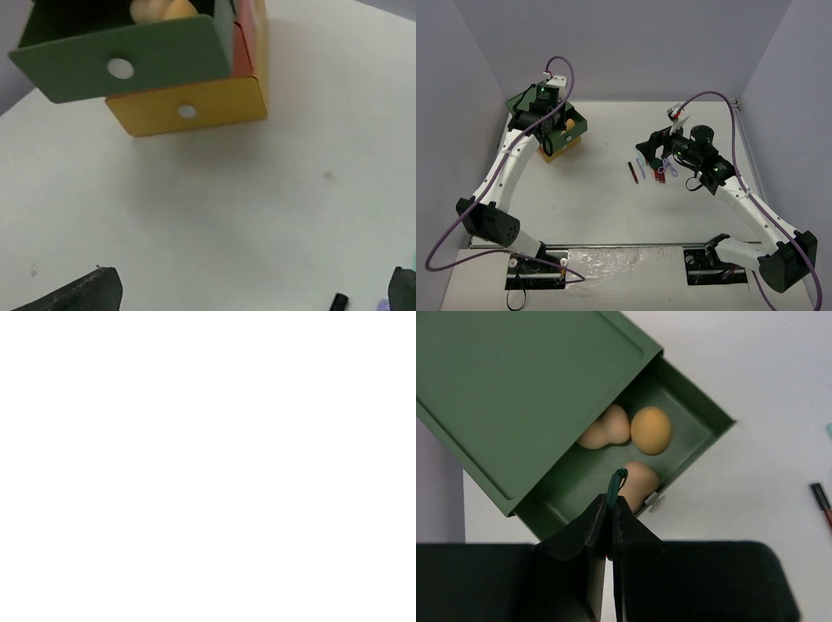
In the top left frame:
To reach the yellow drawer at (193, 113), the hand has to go left.
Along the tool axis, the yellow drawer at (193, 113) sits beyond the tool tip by 14.4 in.
